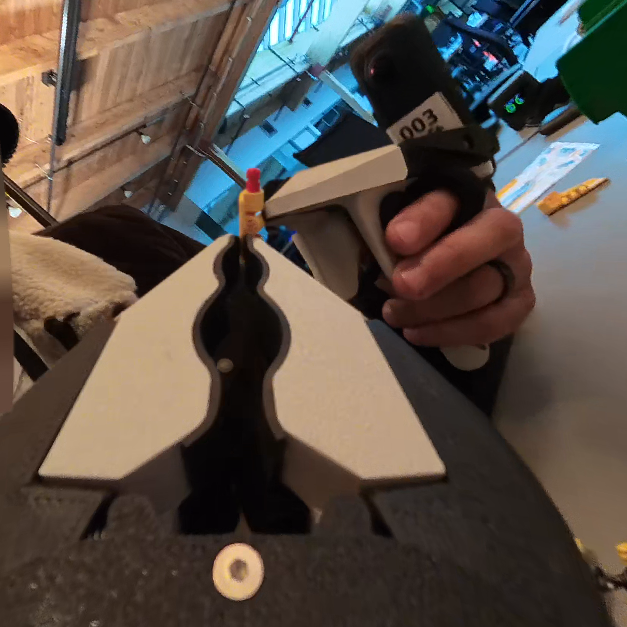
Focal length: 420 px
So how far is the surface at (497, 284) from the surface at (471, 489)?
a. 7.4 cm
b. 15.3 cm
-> b.
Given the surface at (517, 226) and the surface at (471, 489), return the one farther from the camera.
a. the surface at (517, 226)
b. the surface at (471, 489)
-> a.
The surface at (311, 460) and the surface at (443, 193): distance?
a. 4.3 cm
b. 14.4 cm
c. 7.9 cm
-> b.
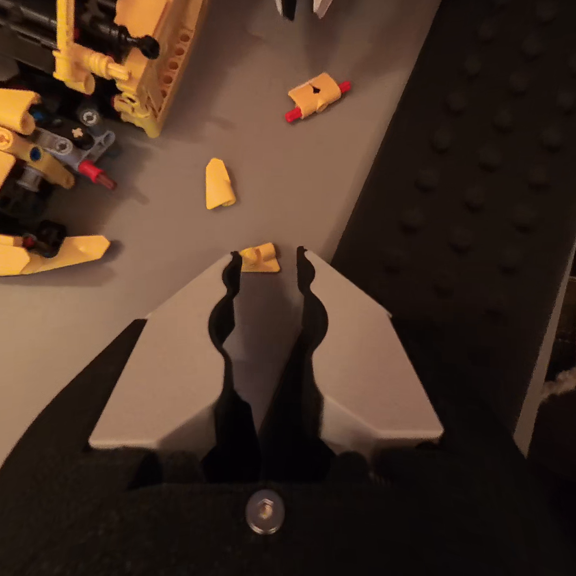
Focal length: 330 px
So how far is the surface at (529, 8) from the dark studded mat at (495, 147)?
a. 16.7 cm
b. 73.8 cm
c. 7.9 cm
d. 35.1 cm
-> c.
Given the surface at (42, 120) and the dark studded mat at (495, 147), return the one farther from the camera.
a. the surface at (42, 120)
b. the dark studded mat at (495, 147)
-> b.
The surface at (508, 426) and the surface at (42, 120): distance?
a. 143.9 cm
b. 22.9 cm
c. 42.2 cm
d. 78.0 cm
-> b.
